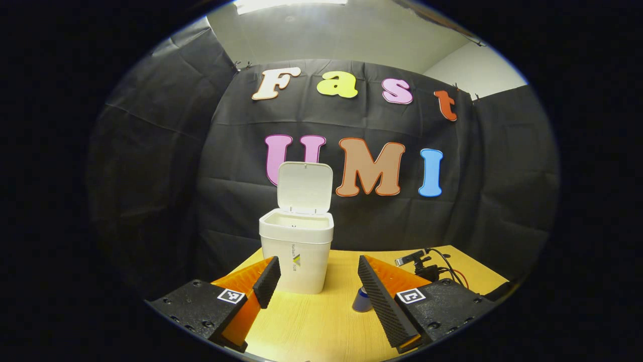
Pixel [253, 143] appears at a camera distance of 0.74 meters.
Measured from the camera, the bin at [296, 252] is 0.36 meters away.
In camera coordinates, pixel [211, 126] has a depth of 0.74 meters.
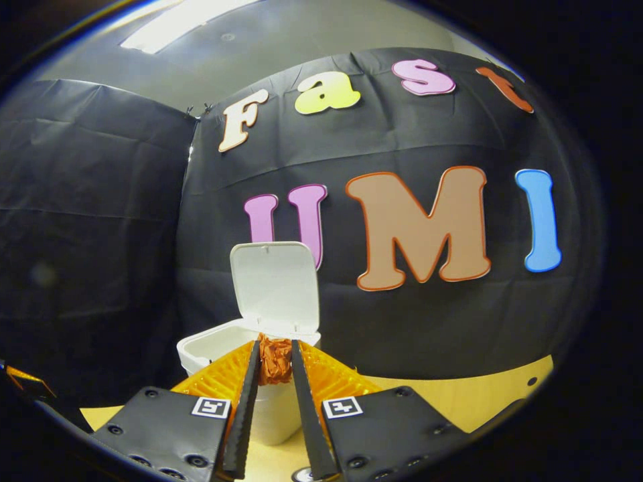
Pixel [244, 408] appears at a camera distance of 0.05 meters.
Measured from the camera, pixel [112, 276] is 0.55 meters away.
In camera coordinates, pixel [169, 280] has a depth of 0.86 meters.
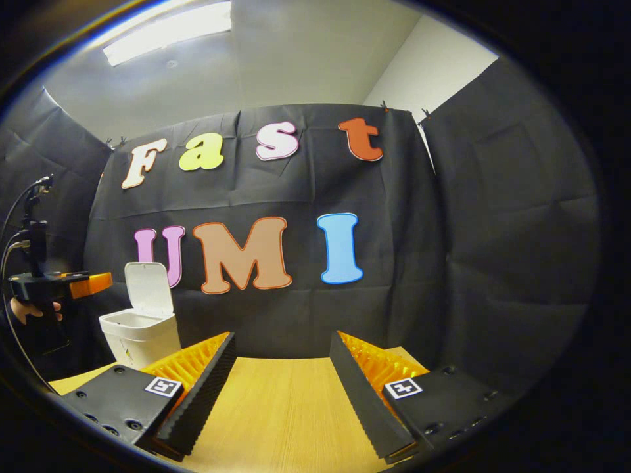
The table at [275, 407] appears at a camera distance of 0.38 meters.
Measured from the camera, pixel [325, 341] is 0.74 meters away.
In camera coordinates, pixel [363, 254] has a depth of 0.81 meters.
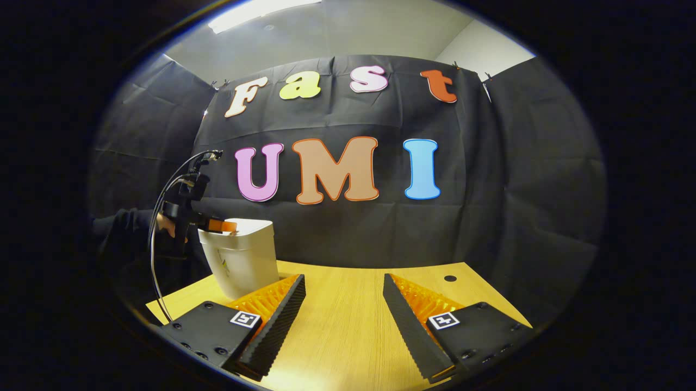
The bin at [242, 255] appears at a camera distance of 0.41 meters.
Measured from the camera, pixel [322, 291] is 0.53 meters away.
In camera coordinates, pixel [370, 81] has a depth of 0.67 meters.
